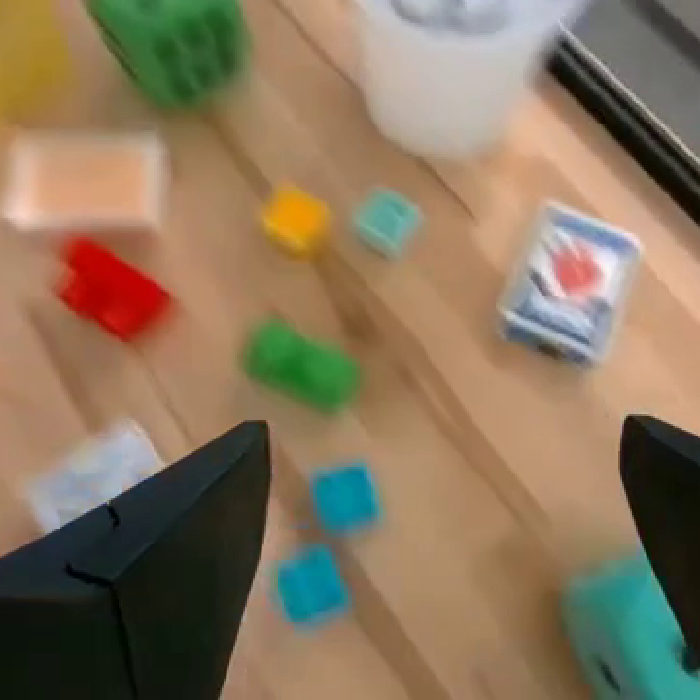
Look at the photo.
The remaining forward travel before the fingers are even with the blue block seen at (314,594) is 16.0 centimeters.
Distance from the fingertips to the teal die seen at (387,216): 31.0 centimeters.
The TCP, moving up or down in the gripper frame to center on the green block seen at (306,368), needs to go 7.9 centimeters down.
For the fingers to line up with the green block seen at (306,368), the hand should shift 6.2 centimeters to the left.
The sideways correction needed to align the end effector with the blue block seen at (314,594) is 5.4 centimeters to the left.
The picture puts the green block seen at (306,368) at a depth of 35.0 centimeters.
